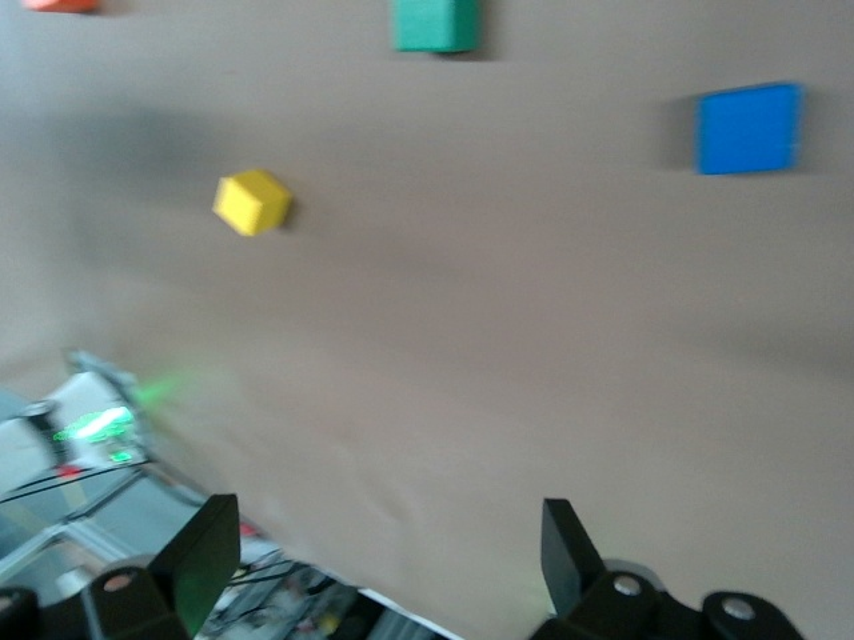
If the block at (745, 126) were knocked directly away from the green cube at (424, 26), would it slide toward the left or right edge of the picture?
right
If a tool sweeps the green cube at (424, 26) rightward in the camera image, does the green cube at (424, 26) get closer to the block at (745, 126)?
yes
